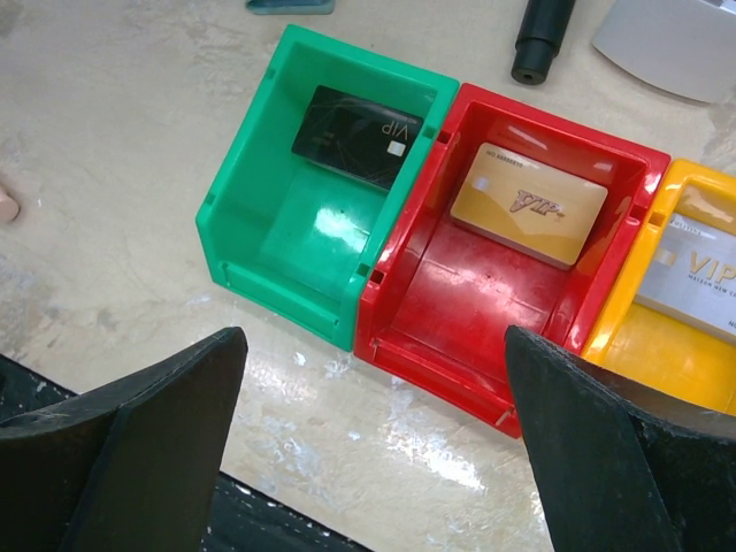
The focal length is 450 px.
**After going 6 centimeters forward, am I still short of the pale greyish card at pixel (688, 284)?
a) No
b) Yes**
b

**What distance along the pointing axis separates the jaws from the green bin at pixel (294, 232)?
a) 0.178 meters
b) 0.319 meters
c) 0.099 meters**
a

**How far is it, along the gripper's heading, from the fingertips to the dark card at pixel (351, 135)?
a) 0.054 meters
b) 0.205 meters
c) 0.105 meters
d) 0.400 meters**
b

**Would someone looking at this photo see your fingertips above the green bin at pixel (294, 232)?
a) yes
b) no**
b

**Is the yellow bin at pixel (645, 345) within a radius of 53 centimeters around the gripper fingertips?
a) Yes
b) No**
a

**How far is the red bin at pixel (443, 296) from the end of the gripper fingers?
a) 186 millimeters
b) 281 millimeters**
a

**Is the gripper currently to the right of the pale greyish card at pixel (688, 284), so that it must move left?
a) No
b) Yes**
a

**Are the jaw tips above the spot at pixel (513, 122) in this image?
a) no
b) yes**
a

